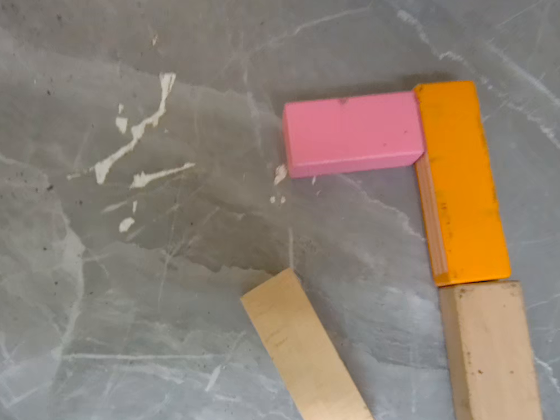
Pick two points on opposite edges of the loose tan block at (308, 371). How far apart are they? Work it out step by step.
Actual size ≈ 2.5 cm
Edge pixels: (285, 384), (339, 355)
Apparent size = √((339 − 285)² + (384 − 355)²) = 61 px
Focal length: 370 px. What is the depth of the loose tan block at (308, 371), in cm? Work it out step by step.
Distance from the camera = focal length × actual size ÷ apparent size = 370 × 2.5 ÷ 61 = 15.2 cm
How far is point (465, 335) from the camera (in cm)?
15.5
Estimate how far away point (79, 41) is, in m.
0.182
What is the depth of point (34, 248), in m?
0.167
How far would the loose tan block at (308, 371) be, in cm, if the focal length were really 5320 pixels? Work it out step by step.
Distance from the camera = focal length × actual size ÷ apparent size = 5320 × 2.5 ÷ 61 = 218.0 cm
